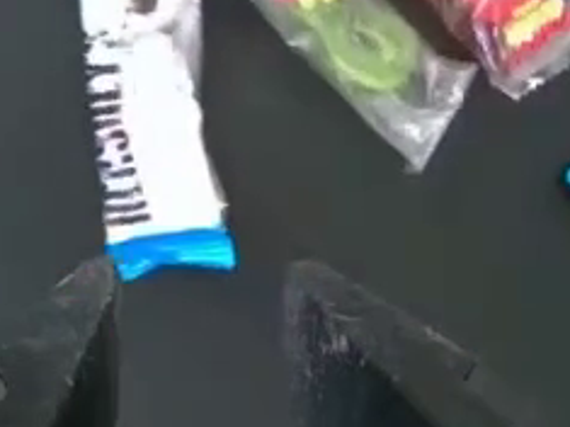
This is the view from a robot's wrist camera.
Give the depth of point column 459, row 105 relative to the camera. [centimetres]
I'd estimate 23.4 centimetres.

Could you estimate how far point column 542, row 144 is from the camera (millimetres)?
Point column 542, row 144 sits about 242 millimetres away.

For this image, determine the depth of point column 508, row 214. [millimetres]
About 240 millimetres from the camera.

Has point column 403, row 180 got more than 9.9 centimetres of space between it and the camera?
yes

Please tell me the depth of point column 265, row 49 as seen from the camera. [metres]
It's roughly 0.218 metres from the lens.

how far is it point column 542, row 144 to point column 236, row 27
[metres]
Just about 0.095 metres.

